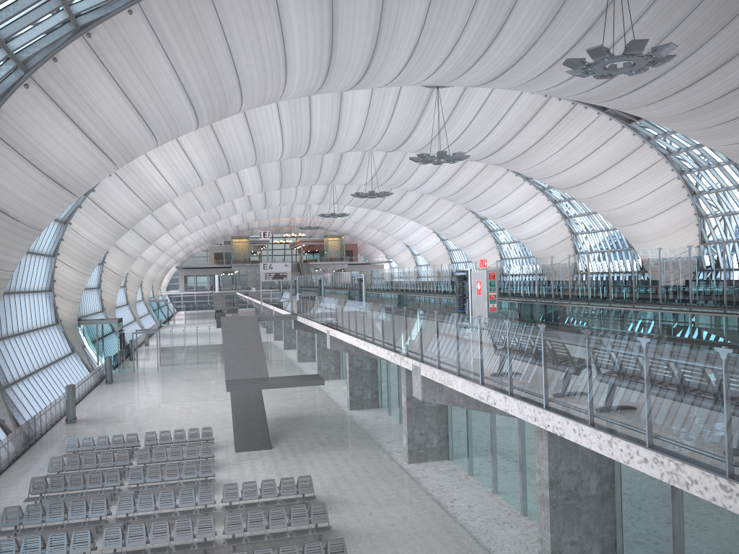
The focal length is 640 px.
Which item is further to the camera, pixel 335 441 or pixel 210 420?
pixel 210 420

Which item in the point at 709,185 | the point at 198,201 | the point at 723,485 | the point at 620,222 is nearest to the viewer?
the point at 723,485

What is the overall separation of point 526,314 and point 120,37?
54.5 ft

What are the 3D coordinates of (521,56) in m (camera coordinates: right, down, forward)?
(7.29, -10.58, 30.70)

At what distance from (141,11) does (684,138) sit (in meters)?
38.1

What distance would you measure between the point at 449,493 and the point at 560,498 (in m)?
6.90

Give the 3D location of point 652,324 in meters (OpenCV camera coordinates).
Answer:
(5.77, 0.98, 13.03)

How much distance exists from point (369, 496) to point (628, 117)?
36.4 meters

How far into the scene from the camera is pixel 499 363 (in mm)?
9191

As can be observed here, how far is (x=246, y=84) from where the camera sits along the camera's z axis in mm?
27350

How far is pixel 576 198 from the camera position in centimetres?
5666

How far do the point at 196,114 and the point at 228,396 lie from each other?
16.9 meters

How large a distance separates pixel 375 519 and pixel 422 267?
15.9 m

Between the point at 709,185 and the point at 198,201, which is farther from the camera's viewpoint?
the point at 198,201

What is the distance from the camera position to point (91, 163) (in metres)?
26.3

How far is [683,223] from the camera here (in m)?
52.5

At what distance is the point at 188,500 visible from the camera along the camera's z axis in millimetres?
18388

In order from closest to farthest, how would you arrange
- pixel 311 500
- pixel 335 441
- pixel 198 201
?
pixel 311 500 < pixel 335 441 < pixel 198 201

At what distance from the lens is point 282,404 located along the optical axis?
34421mm

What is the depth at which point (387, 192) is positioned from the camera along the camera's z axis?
58.3 m

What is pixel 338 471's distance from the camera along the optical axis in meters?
22.2

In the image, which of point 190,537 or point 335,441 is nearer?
point 190,537

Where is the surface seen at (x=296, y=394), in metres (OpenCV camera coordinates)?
(-4.23, 6.84, 37.33)
